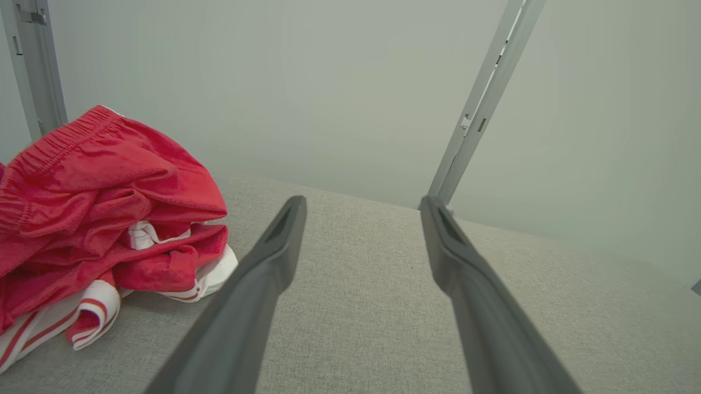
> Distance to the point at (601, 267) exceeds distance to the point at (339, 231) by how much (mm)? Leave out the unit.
105
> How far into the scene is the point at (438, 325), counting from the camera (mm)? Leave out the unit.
297
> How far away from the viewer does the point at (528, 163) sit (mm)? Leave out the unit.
760
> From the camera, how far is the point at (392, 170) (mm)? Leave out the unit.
772
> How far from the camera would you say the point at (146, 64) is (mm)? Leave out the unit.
636
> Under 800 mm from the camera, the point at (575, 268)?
yes
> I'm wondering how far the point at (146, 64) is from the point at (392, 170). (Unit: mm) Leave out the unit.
637
